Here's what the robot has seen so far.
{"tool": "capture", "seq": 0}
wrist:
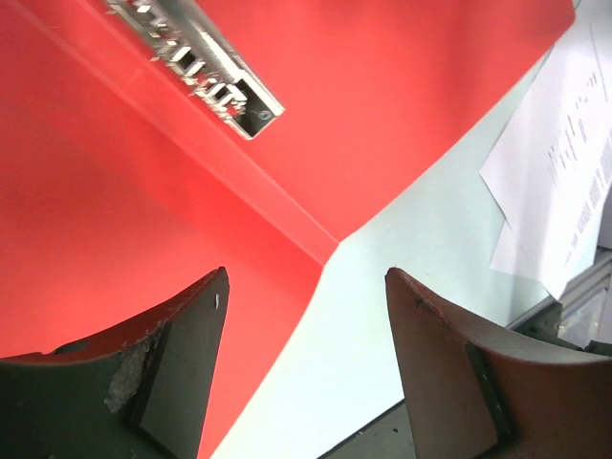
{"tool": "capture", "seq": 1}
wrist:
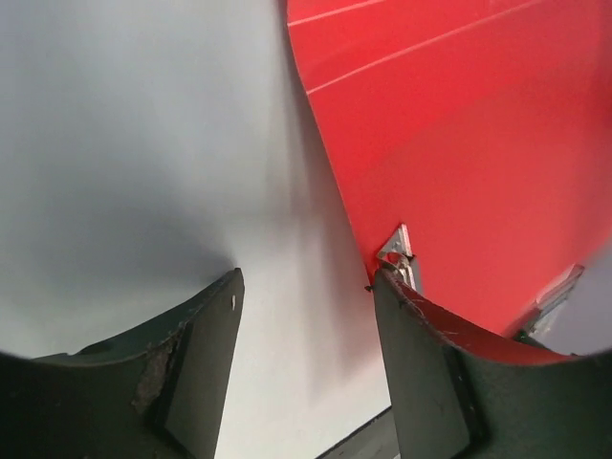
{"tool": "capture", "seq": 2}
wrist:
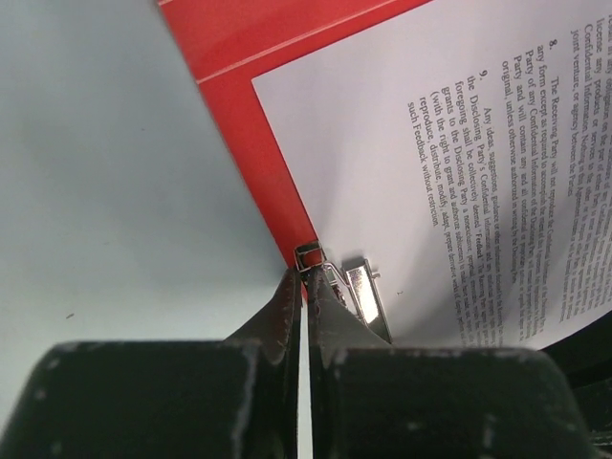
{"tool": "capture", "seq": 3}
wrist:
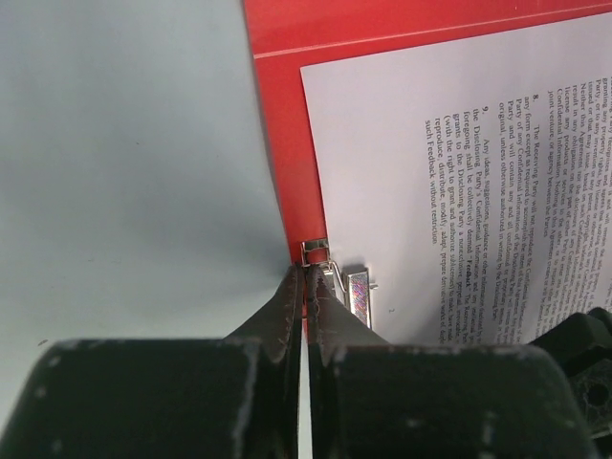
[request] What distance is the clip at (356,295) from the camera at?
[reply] The depth is 163 mm.
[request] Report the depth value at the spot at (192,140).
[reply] The camera is 120 mm from the spot at (192,140).
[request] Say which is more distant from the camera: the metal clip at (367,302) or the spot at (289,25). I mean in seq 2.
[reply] That's the metal clip at (367,302).
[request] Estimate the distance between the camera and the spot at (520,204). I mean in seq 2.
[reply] Depth: 164 mm.
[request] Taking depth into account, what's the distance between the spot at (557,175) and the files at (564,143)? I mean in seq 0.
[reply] Around 39 mm.
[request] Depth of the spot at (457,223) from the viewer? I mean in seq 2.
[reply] I'd say 160 mm.
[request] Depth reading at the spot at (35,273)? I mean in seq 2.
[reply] I'd estimate 124 mm.
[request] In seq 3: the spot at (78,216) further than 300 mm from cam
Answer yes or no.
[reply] no
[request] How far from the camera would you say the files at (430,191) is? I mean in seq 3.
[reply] Somewhere near 155 mm.
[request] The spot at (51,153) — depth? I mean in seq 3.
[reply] Around 108 mm.
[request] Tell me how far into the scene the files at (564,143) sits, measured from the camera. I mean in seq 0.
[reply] Roughly 462 mm from the viewpoint.
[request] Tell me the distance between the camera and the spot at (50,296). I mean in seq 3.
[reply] Roughly 123 mm.
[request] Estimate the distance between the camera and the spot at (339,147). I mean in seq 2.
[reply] Around 128 mm.
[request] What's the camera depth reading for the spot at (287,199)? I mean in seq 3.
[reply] About 137 mm from the camera.
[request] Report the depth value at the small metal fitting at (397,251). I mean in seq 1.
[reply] Depth: 205 mm.
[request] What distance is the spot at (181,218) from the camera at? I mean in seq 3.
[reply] Roughly 129 mm.
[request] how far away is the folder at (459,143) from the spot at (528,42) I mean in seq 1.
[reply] About 62 mm apart.
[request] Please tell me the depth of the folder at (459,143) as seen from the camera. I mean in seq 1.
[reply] 199 mm.
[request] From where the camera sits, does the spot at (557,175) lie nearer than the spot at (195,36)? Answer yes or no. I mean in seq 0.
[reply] no
